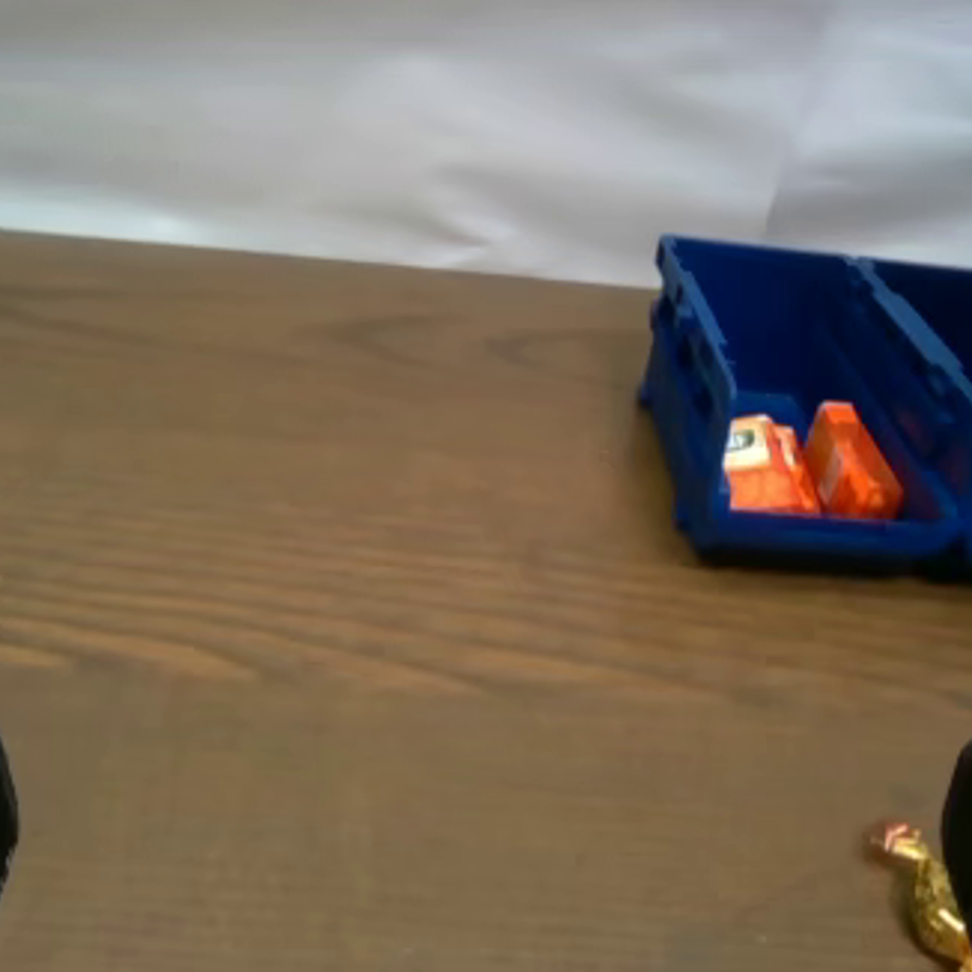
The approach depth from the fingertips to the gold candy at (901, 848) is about 5.4 in.
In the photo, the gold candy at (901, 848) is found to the right of the gripper.
